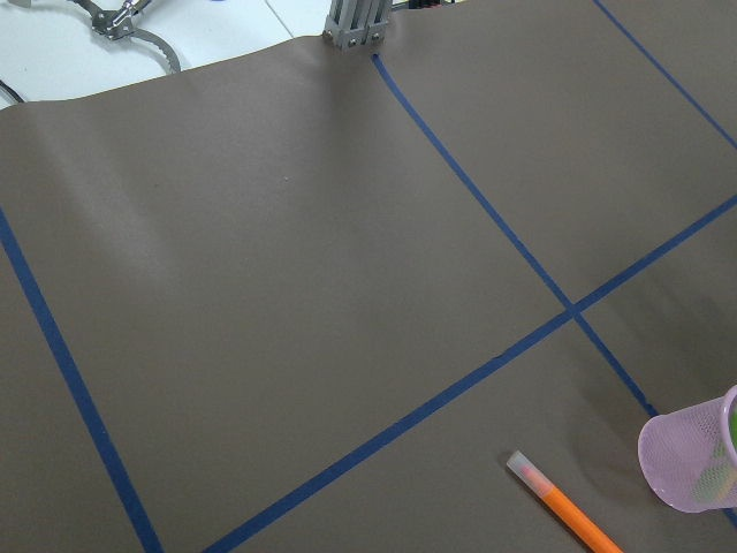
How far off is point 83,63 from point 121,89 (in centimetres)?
18.2

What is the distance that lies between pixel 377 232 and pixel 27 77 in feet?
1.473

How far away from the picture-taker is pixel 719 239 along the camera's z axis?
61.2 cm

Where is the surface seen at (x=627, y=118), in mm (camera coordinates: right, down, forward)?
(323, -201, 668)

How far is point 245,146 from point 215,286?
148 millimetres

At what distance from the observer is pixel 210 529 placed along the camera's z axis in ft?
1.184

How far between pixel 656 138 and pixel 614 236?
18.6 centimetres

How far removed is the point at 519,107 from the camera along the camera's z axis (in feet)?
2.059

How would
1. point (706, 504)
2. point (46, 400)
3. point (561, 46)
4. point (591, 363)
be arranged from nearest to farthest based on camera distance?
point (46, 400)
point (706, 504)
point (591, 363)
point (561, 46)

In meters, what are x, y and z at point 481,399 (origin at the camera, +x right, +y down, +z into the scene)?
(0.096, 0.102, 0.452)

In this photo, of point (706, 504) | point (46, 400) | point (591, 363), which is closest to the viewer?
point (46, 400)

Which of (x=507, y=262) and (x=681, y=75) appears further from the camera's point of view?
(x=681, y=75)

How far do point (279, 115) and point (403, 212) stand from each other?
15.8cm

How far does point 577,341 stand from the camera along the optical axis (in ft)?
1.645

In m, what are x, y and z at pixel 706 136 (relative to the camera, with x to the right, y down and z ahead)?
(0.440, -0.185, 0.693)

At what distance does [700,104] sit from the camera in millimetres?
721

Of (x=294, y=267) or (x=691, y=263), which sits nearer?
(x=294, y=267)

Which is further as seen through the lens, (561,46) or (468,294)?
(561,46)

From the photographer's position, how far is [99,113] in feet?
1.590

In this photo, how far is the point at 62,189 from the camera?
1.455 ft

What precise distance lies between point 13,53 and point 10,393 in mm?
450

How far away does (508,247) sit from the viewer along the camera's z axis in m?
0.531

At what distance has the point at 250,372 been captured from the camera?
16.32 inches
